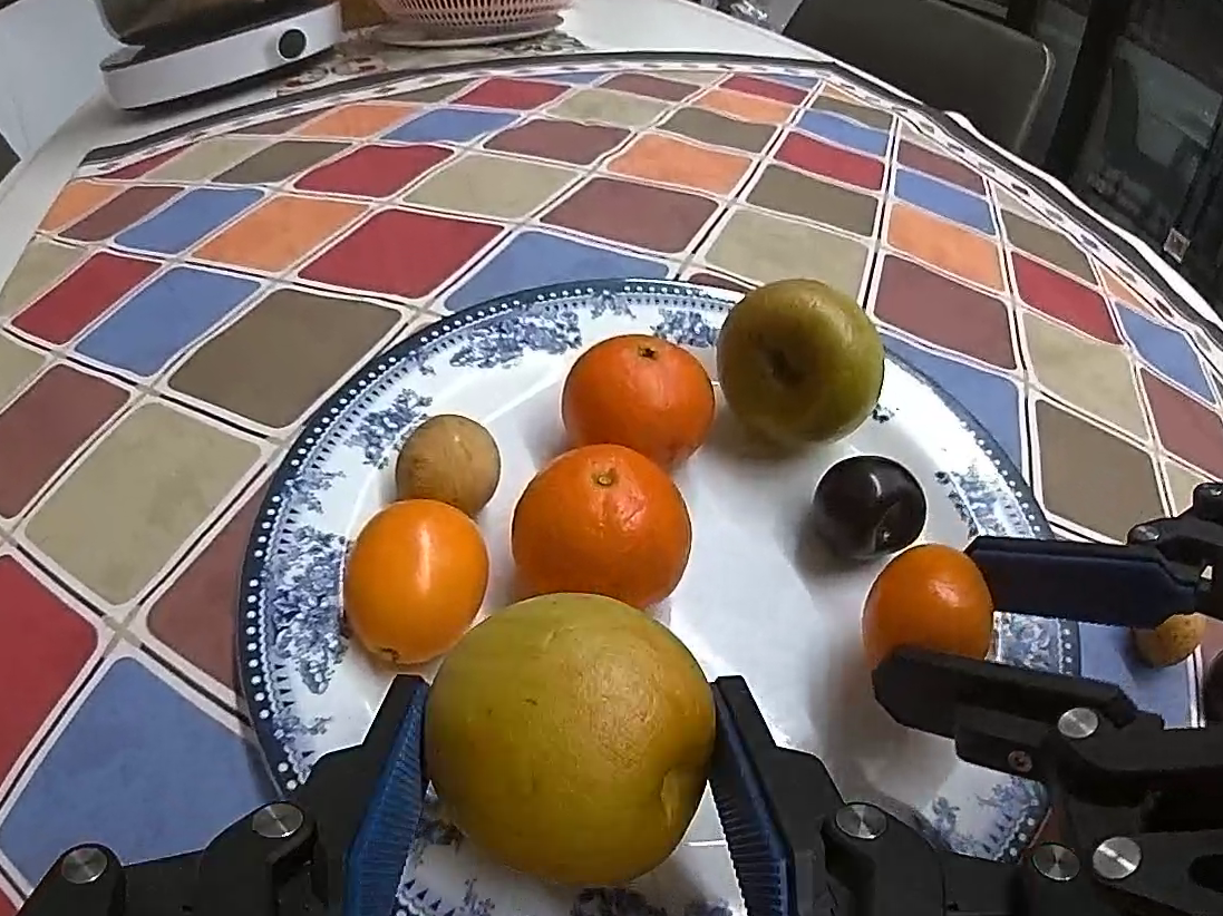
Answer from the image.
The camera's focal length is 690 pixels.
In the image, going from the plate at [309, 564] to the grapefruit, is the direction up or down? Down.
To get to the grapefruit, must the plate at [309, 564] move right or left in the picture? Right.
Destination is the plate at [309, 564]. Moving the grapefruit there: closer to the camera or farther from the camera? Farther.
I'm curious, is the grapefruit wider than 10 cm? Write 1 for yes and 0 for no. 0
